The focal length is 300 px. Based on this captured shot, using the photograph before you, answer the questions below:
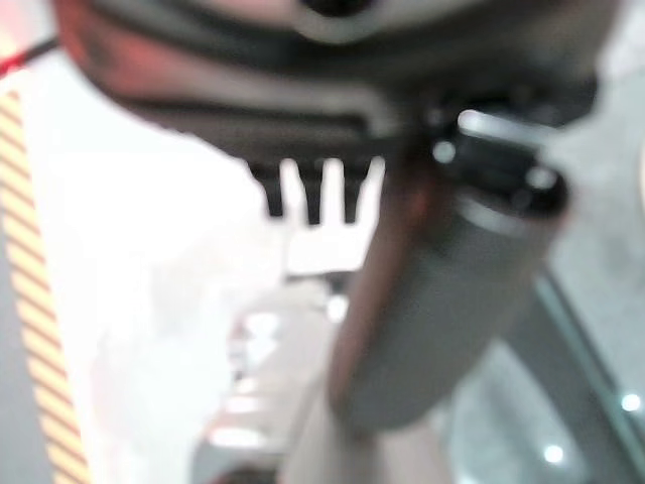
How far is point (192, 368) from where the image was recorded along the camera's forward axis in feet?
1.869

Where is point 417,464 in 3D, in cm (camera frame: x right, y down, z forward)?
(4.4, 11.4, 16.6)

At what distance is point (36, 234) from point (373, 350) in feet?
2.384

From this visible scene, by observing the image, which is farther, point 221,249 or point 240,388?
point 221,249

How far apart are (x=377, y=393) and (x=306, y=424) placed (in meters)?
0.073

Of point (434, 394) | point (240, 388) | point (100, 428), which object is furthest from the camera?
point (100, 428)

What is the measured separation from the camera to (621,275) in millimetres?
601

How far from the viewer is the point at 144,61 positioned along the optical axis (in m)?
0.053

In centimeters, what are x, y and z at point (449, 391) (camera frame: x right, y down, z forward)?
(4.1, 5.0, 11.0)

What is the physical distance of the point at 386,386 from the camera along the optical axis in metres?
0.113

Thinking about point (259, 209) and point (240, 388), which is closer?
point (240, 388)

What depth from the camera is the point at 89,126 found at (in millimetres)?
566

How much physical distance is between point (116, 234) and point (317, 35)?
66.0cm

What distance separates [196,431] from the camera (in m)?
0.566

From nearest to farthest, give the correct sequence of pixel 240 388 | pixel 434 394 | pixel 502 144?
pixel 502 144, pixel 434 394, pixel 240 388

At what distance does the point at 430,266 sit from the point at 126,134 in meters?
0.690

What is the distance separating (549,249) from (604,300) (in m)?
0.728

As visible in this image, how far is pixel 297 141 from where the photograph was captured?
0.221ft

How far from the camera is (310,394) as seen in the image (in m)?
0.223

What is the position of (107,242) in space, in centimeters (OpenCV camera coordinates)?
(-42.4, -2.2, 56.5)

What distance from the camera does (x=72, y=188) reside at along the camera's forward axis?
56.3cm

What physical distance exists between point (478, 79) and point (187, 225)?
60.9cm

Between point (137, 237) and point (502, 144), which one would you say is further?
point (137, 237)
